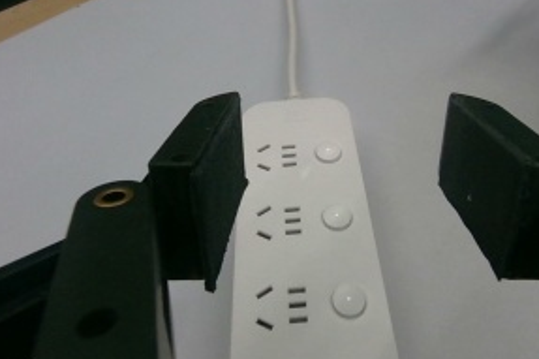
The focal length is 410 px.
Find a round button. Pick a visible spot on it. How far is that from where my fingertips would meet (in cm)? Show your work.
Where the fingertips would meet: at (352, 150), depth ≈ 11.2 cm
Round button: at (350, 299), depth ≈ 17.8 cm
Forward = object depth - fingertip depth = 17.8 - 11.2 = 6.6 cm
Right of the fingertips ≈ 0.5 cm
Down from the fingertips ≈ 6.7 cm
Straight-line distance = √(forward² + right² + down²) = √(6.6² + 0.5² + 6.7²) = 9.4 cm
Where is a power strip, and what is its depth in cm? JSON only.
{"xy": [310, 314], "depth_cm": 17.5}
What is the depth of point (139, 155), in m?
0.279
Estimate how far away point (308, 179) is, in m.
0.223
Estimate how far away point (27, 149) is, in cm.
28.7
